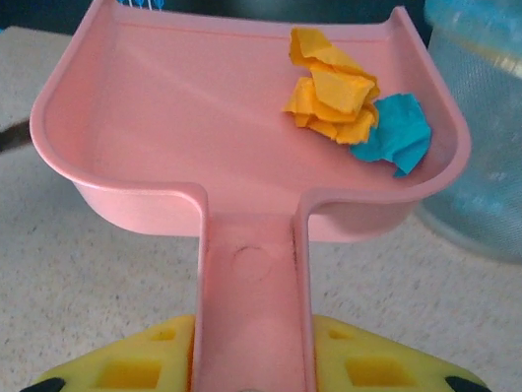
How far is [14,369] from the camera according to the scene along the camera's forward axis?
0.31 metres

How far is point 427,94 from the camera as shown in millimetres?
145

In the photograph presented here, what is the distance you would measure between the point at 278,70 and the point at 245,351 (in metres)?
0.13

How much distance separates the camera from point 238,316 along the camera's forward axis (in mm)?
87

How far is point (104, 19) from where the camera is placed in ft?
0.54

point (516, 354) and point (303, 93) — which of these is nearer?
point (303, 93)

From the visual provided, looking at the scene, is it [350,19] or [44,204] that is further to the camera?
[350,19]

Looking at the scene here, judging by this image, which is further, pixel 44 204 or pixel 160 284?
pixel 44 204

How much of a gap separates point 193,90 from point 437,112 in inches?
3.77

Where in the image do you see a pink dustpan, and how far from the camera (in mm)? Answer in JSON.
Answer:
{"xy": [245, 111], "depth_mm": 160}

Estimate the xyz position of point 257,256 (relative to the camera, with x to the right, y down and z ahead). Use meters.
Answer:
(-0.001, 0.015, 0.096)

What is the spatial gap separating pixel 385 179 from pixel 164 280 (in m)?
0.28

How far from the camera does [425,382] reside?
66mm

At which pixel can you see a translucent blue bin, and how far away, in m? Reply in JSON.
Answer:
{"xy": [502, 101], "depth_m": 0.293}

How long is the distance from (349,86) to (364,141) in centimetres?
2.2

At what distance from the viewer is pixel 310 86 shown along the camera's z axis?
0.513ft

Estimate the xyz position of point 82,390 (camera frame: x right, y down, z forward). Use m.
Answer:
(-0.030, 0.033, 0.063)

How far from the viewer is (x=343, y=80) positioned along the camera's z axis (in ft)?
0.49

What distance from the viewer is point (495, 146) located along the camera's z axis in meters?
0.32
